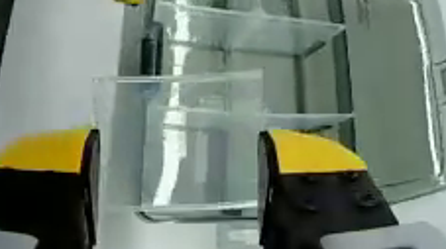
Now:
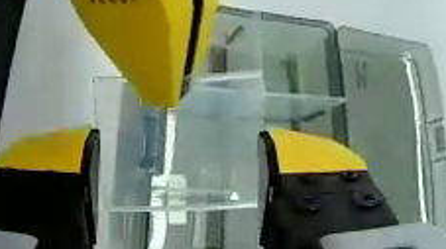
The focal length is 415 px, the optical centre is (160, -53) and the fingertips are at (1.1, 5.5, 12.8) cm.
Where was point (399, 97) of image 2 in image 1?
[404, 34]
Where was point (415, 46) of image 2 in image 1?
out of view
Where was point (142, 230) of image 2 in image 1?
[139, 155]
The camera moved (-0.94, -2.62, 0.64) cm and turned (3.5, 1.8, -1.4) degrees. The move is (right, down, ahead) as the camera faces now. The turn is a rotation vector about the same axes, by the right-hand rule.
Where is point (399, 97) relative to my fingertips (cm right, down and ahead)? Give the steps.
Match in image 1: (404, 34)
Lens distortion: too large to triangulate
Depth by eye ≈ 25.9 cm
Right of the camera ≈ 17.9 cm
Down from the camera ≈ 11.3 cm
Offset = (right, down, depth) - fingertips = (17.9, 11.3, 25.9) - (1.1, 5.5, 12.8) = (16.8, 5.8, 13.1) cm
Between the fingers? no
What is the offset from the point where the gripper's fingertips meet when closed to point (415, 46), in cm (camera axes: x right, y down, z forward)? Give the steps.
Match in image 1: out of view, so can't triangulate
Depth by eye ≈ 28.2 cm
Right of the camera ≈ 20.5 cm
Down from the camera ≈ 8.0 cm
Offset = (right, down, depth) - fingertips = (20.5, 8.0, 28.2) - (1.1, 5.5, 12.8) = (19.4, 2.5, 15.4) cm
Between the fingers? no
